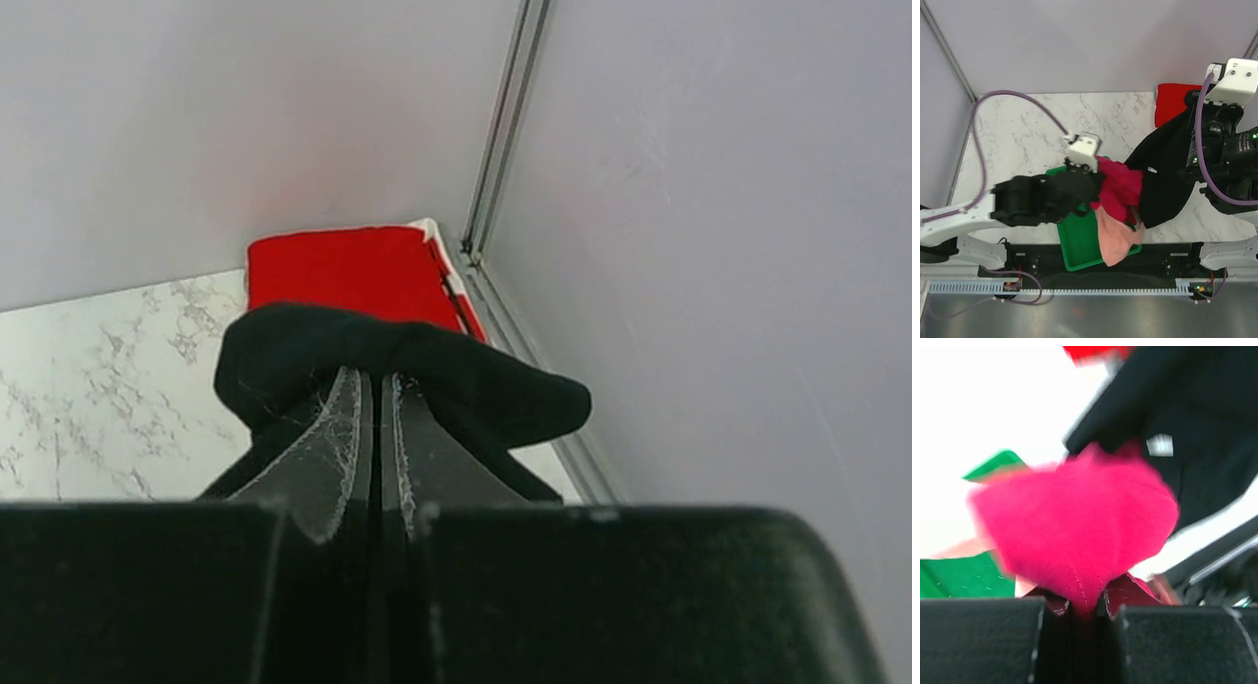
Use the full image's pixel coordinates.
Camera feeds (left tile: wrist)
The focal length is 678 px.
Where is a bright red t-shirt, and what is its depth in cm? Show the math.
Location: (348, 271)
Opposite edges: (247, 251), (458, 280)
Size in the image = sqrt((458 - 247)**2 + (280 - 251)**2) = 213 px
Physical size ~ 25.7 cm
Depth = focal length * physical size / size in the image = 678 * 25.7 / 213 = 81.8 cm
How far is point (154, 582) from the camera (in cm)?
3.2
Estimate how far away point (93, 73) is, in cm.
64.2
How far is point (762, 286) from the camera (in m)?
0.532
